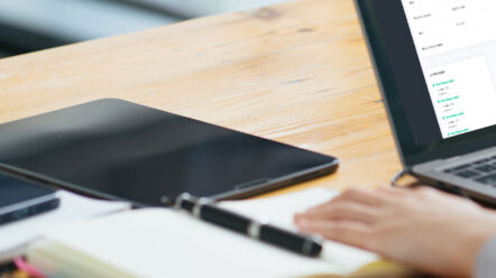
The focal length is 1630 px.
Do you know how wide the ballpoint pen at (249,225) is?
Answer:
0.011 m
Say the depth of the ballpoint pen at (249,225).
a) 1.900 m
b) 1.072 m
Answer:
b)
